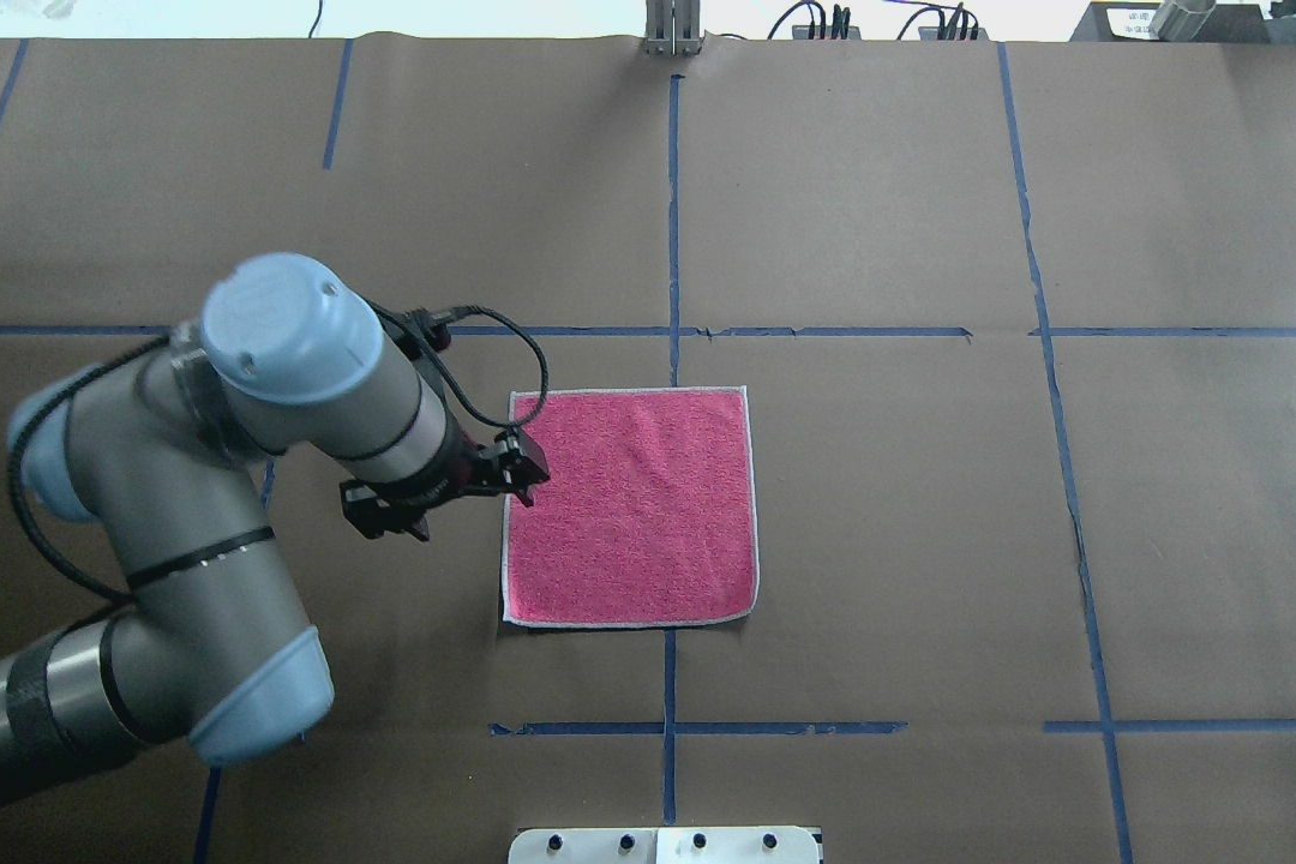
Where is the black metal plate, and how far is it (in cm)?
(1103, 22), 110.7 cm
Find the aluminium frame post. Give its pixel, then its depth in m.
(672, 27), 0.991 m
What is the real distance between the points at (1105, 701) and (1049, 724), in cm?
5.7
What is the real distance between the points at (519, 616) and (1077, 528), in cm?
54.7
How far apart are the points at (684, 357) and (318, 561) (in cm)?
41.4
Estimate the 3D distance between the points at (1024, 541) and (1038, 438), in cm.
11.1
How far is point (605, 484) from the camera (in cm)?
83.1
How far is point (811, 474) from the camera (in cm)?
84.6
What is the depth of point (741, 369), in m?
0.886
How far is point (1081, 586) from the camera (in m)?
0.802
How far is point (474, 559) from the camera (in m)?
0.813
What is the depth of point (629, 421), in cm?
85.6
